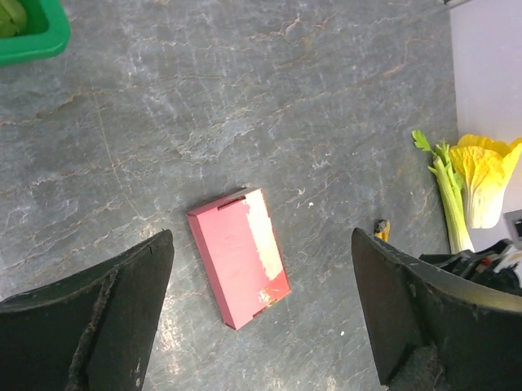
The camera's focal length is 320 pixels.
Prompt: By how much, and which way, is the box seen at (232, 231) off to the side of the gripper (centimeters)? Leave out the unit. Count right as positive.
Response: -3.0

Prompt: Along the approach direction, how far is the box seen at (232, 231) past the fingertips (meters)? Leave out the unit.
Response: 0.099

